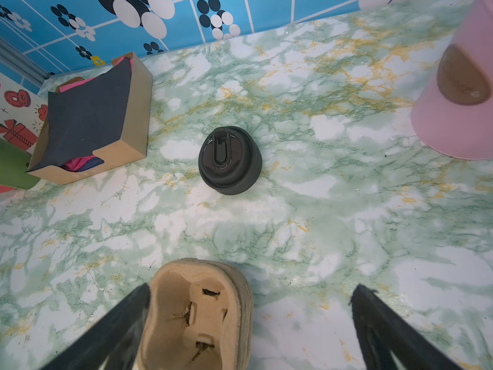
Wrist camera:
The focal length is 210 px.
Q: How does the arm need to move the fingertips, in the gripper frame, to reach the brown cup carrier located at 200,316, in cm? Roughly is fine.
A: Left: 5 cm, down: 13 cm, forward: 8 cm.
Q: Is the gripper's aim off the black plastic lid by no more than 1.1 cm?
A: No.
